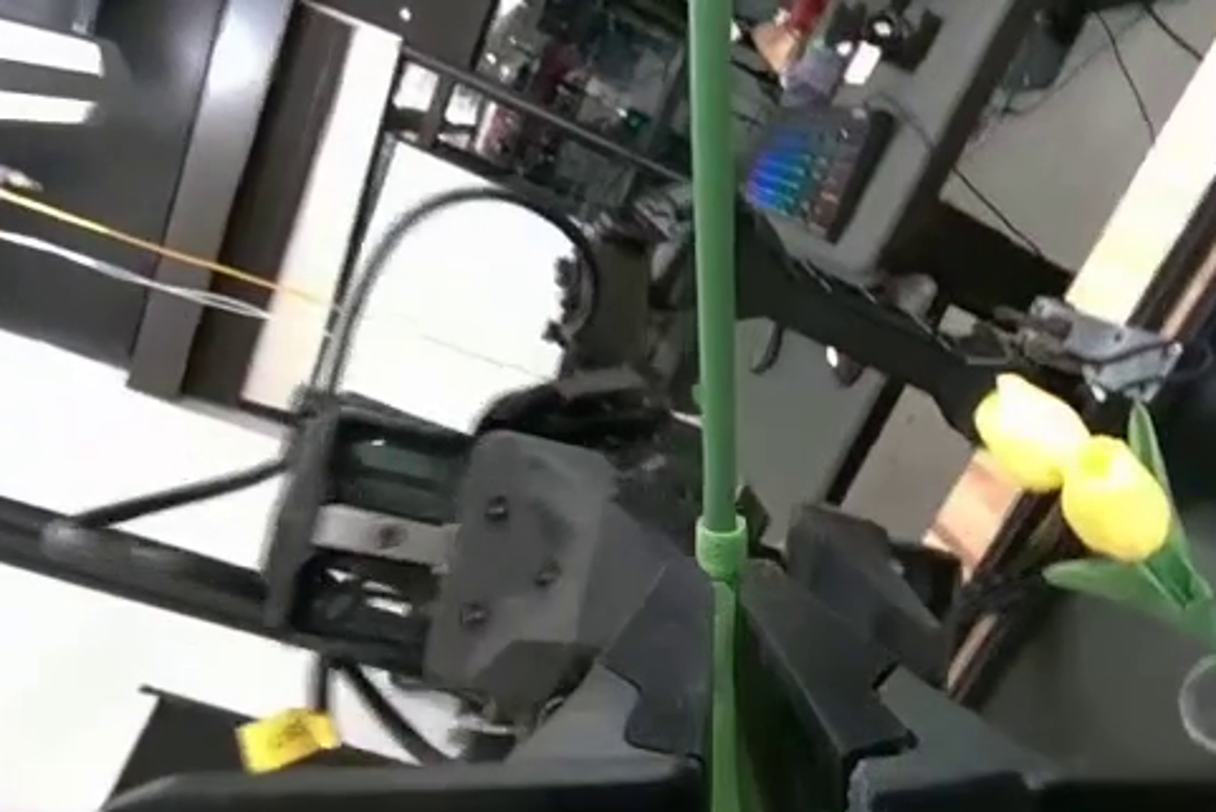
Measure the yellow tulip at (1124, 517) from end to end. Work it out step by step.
Actual size ~ 4.1 cm
Edge pixels: (1075, 458), (1153, 551)
Size in the image = sqrt((1153 - 1075)**2 + (551 - 458)**2) = 121 px
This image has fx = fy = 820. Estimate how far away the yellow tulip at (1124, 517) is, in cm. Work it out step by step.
Depth = focal length * actual size / size in the image = 820 * 4.1 / 121 = 27.8 cm
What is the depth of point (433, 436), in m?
0.200
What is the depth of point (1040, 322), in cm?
75.4
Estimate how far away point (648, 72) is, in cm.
332.9
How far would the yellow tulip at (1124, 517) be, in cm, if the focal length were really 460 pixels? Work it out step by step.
Depth = focal length * actual size / size in the image = 460 * 4.1 / 121 = 15.6 cm
